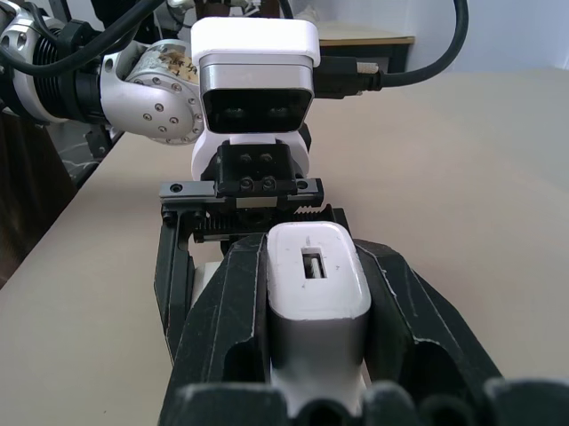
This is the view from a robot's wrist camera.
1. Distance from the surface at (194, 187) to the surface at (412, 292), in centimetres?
11.3 cm
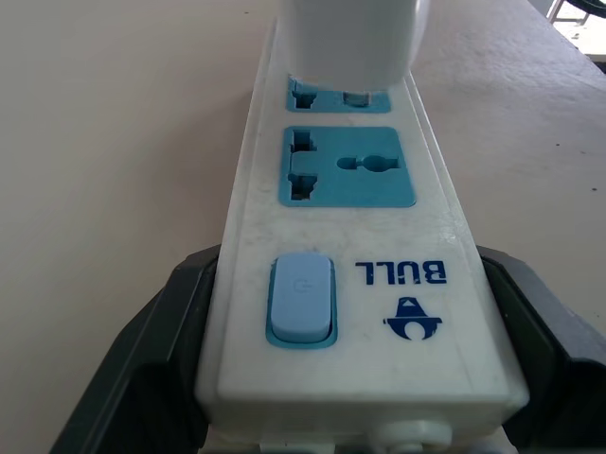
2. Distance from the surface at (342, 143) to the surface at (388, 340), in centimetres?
5.7 cm
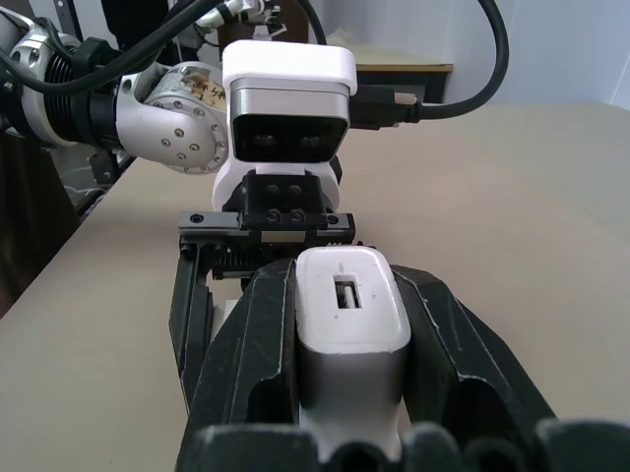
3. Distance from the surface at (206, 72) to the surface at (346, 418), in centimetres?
22.3 cm
